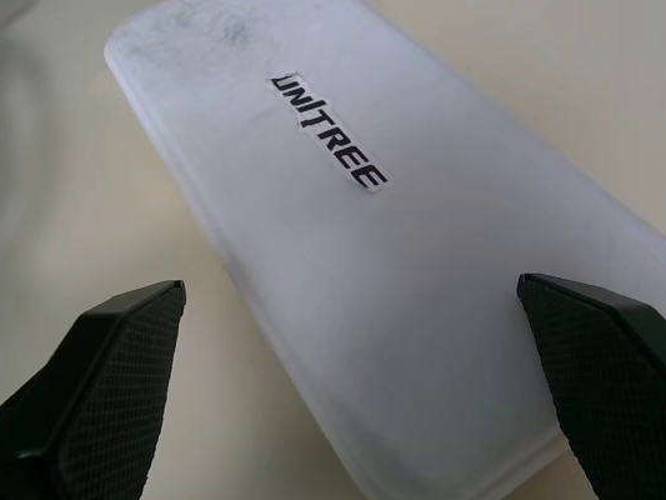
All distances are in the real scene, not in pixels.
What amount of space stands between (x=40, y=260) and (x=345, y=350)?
0.126m

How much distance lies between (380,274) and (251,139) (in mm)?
56

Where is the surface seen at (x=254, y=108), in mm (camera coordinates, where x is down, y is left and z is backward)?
(-41, 23, -141)

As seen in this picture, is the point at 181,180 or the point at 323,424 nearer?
the point at 323,424

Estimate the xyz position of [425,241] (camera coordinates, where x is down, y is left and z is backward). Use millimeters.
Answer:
(-2, -20, -110)

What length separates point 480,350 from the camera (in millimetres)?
96

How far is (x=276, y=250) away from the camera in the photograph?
11.6 cm

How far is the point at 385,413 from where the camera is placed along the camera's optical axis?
0.301ft

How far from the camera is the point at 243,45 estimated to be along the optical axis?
0.156m

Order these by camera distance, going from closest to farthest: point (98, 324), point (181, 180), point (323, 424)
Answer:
point (98, 324), point (323, 424), point (181, 180)

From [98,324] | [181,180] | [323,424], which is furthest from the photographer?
[181,180]

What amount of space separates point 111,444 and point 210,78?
0.383ft

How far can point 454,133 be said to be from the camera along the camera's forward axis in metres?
0.127

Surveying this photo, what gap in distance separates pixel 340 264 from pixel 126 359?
0.173 ft

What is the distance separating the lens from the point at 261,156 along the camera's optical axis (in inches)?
5.19

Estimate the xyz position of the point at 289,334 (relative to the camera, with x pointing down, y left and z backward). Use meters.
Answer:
(0.018, 0.009, -0.103)

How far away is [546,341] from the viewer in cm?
8.6

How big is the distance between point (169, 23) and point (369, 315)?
12.7 centimetres

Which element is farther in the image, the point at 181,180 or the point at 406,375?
the point at 181,180

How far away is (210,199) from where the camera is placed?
0.422 ft

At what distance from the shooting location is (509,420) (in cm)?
9.0

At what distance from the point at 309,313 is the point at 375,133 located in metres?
0.053

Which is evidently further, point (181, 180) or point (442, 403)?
point (181, 180)
